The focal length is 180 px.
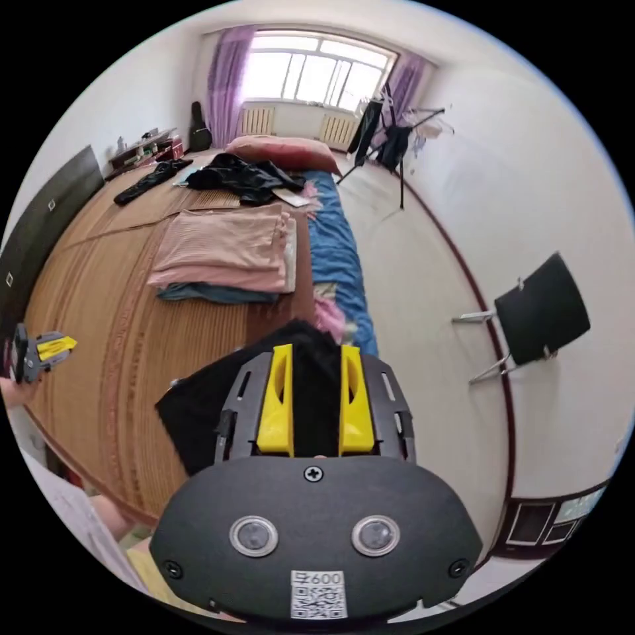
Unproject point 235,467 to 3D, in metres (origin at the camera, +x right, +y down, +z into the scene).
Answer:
(-0.025, 0.042, 0.043)

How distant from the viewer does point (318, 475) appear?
0.142 ft

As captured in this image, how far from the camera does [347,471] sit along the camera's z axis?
4.3cm

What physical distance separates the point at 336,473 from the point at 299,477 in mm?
10

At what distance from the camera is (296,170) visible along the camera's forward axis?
2.684ft

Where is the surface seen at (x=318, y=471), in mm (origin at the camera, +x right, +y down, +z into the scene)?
(0, 42, 44)

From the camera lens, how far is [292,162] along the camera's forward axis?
77.1cm

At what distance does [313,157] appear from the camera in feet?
2.481

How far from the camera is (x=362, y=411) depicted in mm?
71

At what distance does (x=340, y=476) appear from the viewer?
0.042 m

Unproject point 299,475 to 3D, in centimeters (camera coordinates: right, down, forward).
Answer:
(-0.5, 4.2, 4.2)

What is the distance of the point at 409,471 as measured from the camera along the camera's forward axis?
0.042m

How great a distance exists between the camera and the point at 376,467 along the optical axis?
4.3 centimetres
